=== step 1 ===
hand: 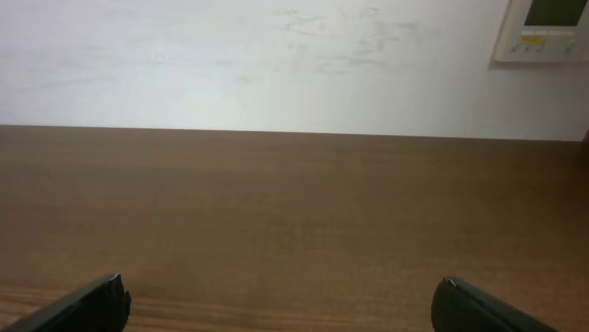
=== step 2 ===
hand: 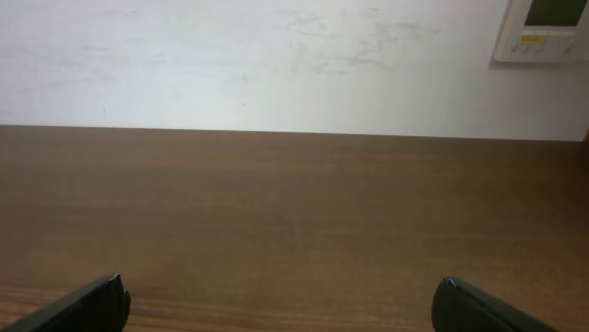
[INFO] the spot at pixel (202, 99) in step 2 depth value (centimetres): 60.0
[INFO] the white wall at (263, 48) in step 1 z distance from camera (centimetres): 55.9
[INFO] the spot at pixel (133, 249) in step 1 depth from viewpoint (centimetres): 34.5
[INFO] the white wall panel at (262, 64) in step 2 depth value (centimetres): 57.1
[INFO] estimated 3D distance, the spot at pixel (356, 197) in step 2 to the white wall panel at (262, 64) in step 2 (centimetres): 28.4
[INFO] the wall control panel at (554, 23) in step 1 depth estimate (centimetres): 54.0
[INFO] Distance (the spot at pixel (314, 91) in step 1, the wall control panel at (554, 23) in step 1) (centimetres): 38.8
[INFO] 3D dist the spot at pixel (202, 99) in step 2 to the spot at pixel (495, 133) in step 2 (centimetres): 54.7
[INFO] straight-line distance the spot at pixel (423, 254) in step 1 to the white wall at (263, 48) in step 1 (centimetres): 40.2
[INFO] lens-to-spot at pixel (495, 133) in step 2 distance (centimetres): 63.5
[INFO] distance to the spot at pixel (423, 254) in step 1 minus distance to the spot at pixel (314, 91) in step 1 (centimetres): -23.7
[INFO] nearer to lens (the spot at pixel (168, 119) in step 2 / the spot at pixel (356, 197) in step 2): spot at pixel (356, 197) in step 2
